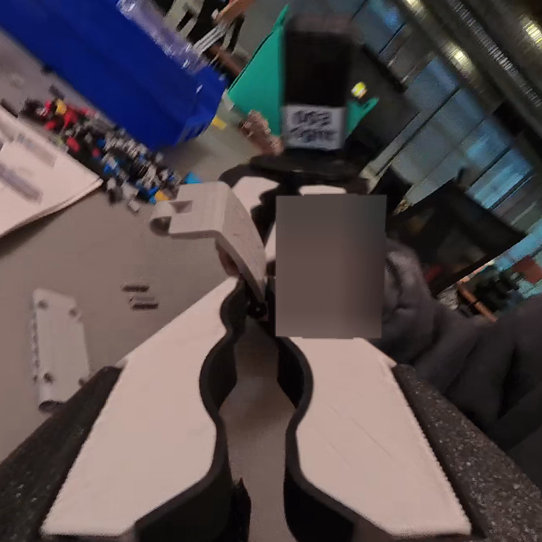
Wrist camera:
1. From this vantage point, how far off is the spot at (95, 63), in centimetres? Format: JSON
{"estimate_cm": 51.4}
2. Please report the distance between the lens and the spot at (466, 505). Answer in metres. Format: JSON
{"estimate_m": 0.064}
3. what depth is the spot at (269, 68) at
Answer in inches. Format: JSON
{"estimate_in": 57.7}
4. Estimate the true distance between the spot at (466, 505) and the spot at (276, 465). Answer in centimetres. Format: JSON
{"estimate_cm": 22.2}
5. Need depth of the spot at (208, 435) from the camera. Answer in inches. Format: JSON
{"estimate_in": 3.0}
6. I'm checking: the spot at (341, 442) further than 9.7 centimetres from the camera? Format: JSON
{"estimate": false}
